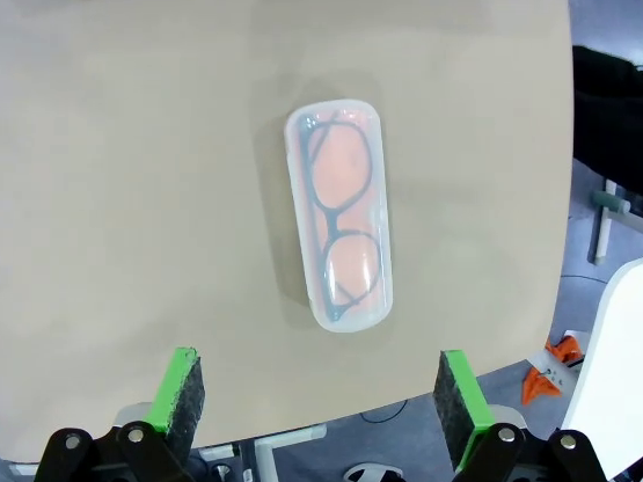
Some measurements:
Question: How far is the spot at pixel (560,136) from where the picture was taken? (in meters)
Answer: Around 0.320 m.

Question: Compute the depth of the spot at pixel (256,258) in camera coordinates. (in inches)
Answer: It's roughly 11.6 in from the lens.

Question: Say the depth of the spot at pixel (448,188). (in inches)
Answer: The camera is 12.3 in from the spot at pixel (448,188).

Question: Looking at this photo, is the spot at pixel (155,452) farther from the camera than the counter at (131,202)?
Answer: No.

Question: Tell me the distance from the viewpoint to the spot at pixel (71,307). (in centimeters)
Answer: 27.0 cm from the camera.

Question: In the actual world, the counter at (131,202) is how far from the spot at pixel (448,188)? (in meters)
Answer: It's about 0.232 m.

